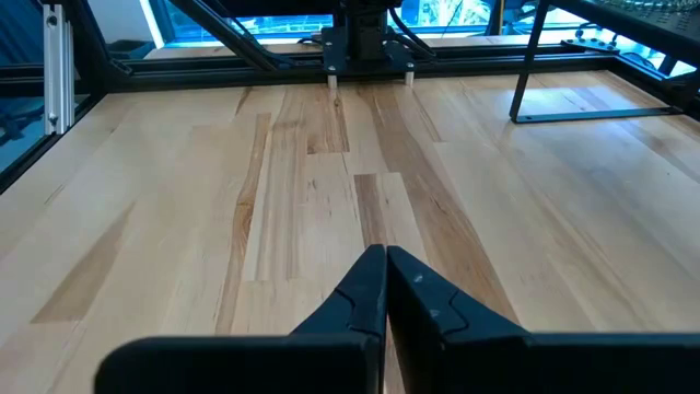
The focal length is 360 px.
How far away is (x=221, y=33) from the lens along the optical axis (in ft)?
1.469

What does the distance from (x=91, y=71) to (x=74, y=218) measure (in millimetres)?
263

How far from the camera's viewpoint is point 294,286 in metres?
0.239

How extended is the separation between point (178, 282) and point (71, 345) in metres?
0.065

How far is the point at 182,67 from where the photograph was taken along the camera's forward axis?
507mm

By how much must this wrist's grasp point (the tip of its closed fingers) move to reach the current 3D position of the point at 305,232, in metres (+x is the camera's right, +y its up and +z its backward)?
(-0.049, -0.008, -0.168)

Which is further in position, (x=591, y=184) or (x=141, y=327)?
(x=591, y=184)

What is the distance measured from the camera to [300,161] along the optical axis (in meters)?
0.350

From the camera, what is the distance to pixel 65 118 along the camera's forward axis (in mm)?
398

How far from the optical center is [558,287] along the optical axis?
0.236m

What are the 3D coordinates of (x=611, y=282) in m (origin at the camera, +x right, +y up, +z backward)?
(0.173, -0.057, -0.238)

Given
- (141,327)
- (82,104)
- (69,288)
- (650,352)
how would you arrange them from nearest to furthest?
1. (650,352)
2. (141,327)
3. (69,288)
4. (82,104)

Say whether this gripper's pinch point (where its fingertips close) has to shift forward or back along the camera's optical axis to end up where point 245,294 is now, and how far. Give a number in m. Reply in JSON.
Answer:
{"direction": "forward", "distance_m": 0.125}

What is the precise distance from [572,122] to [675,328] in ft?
0.856

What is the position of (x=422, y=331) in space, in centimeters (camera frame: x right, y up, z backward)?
(1.3, -2.5, -6.7)

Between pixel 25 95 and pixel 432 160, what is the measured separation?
1.793 ft

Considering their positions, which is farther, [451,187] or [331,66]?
[331,66]

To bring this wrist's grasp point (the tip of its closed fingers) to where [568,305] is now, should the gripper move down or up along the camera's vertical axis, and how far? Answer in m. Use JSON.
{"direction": "down", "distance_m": 0.050}

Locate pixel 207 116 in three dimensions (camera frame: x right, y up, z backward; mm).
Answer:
(-178, 98, -424)

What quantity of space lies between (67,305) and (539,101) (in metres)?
0.511

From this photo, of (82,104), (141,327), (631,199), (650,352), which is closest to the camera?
(650,352)

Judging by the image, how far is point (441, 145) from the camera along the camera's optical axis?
371 millimetres

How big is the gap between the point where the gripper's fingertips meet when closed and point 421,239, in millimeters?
167

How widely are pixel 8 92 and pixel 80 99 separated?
11.1cm

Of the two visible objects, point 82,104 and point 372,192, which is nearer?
point 372,192

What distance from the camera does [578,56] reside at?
1.707 feet

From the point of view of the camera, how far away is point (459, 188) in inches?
12.43
